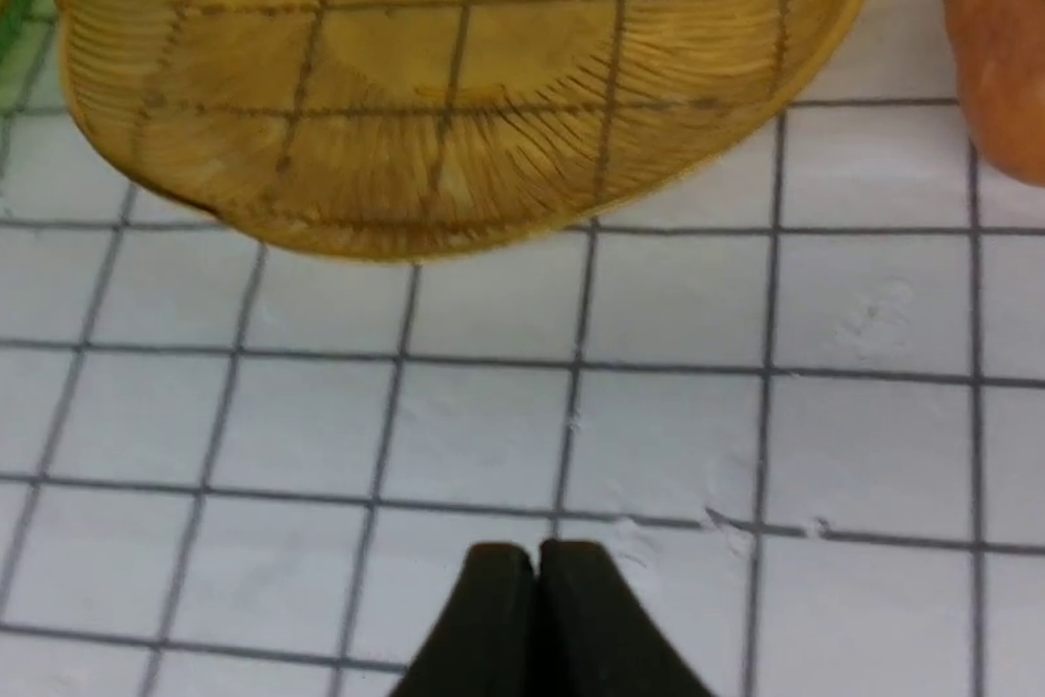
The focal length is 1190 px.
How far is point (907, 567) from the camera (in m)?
0.274
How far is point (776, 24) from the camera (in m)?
0.338
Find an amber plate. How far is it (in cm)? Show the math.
Position in the image: (385, 117)
Edge pixels: (59, 44), (837, 44)
Span in the image = 837 − 59 = 778 px
True span ≈ 22.2 cm
Depth = focal length × true span / span in the image = 1190 × 22.2 / 778 = 34.0 cm
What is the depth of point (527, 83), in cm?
35.1
